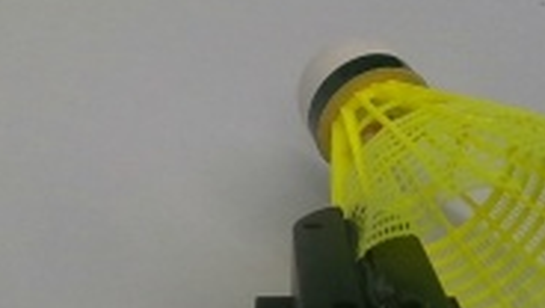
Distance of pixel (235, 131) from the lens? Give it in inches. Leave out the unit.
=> 7.0
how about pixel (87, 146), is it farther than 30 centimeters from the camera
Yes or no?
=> No.
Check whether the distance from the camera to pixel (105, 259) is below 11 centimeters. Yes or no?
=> No.
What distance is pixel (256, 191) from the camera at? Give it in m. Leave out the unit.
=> 0.164
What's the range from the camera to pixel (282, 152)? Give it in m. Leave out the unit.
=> 0.174
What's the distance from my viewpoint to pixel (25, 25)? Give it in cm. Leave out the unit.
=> 19.8
